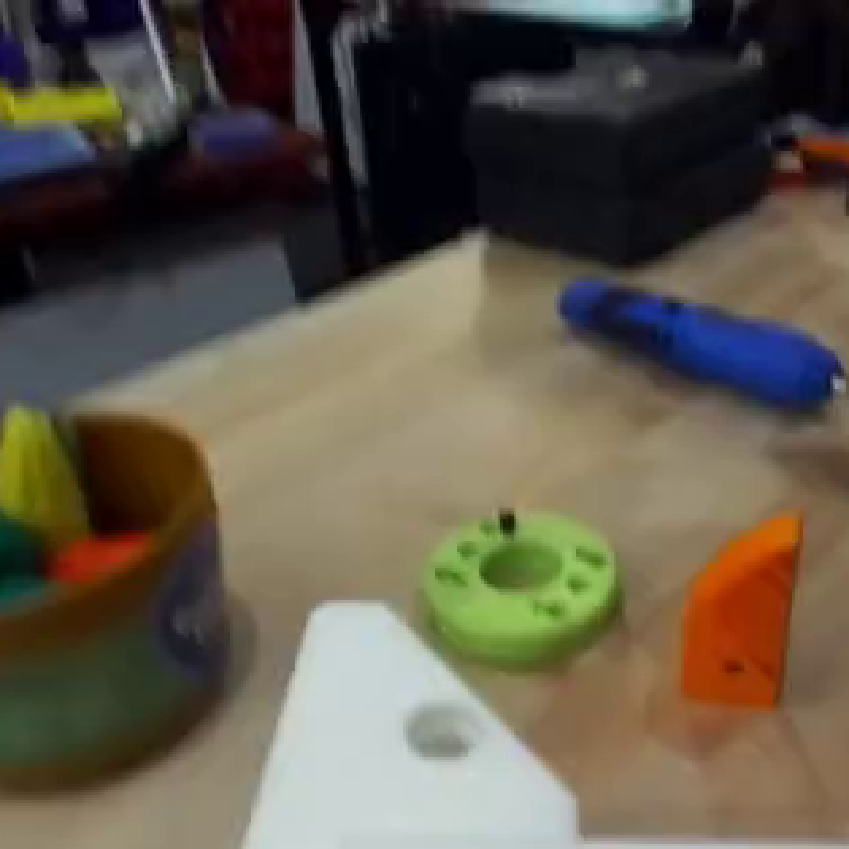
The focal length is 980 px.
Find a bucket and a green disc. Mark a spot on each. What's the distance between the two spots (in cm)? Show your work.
Bucket: pixel (44, 690), depth ≈ 32.9 cm
Green disc: pixel (517, 585), depth ≈ 46.1 cm
Gap in the image plane ≈ 15.3 cm
Depth gap = 46.1 − 32.9 = 13.2 cm
Distance = √(gap in the image plane² + depth gap²) = √(15.3² + 13.2²) = 20.2 cm
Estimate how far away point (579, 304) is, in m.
0.671
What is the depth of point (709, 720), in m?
0.393
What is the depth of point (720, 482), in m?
0.534
